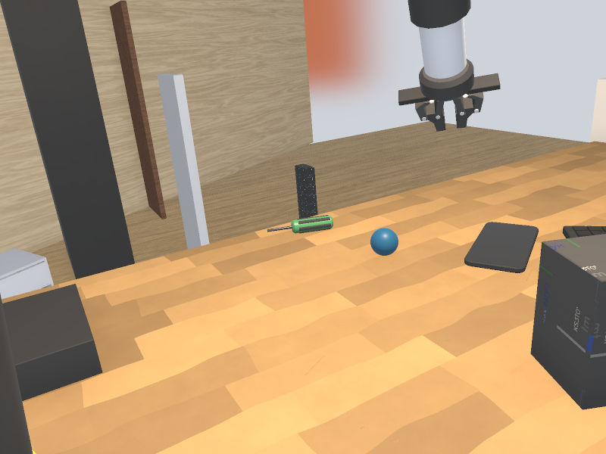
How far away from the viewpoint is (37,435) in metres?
0.43

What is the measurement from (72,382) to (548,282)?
45.7 centimetres

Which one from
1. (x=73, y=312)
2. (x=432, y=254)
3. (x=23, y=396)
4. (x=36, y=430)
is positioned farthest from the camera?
(x=432, y=254)

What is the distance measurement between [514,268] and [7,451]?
1.893ft

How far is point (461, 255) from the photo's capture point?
0.69m

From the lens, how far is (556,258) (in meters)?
0.42

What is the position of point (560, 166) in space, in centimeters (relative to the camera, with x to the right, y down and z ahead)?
(55.8, -13.2, 107.4)

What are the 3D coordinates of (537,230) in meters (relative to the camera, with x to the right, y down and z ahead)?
(0.348, 0.005, 0.737)

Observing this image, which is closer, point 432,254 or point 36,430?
point 36,430

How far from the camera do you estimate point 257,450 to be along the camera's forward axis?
0.39 m

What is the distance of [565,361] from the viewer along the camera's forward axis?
420mm

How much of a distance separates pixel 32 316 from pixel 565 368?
0.53 meters

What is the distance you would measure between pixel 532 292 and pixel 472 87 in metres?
0.25

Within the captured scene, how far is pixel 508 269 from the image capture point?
635 mm

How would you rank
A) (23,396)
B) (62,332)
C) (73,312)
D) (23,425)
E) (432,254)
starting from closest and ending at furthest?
1. (23,425)
2. (23,396)
3. (62,332)
4. (73,312)
5. (432,254)

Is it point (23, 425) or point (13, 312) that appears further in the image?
point (13, 312)

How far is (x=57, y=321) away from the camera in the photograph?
0.53m

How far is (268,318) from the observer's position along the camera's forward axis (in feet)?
1.90

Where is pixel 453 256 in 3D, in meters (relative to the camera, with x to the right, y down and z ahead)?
(0.210, 0.042, 0.693)

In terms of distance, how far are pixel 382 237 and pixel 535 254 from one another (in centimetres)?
21.0

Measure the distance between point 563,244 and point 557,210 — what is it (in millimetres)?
450

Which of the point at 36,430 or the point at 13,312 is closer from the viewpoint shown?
the point at 36,430

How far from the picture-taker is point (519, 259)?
649 millimetres
